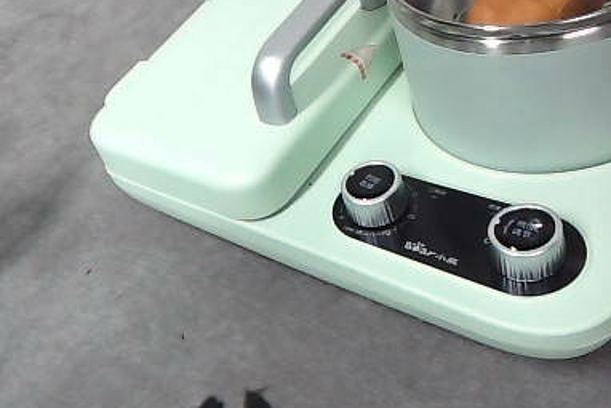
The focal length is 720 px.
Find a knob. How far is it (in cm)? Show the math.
Position in the image: (375, 194)
Opposite edges: (362, 164), (388, 225)
Apparent size = √((388 - 362)² + (225 - 164)²) = 66 px
Actual size ≈ 3.8 cm
Distance = focal length · actual size / apparent size = 720 · 3.8 / 66 = 41.5 cm
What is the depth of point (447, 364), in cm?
39.4
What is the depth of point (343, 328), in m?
0.43
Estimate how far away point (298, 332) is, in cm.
44.0
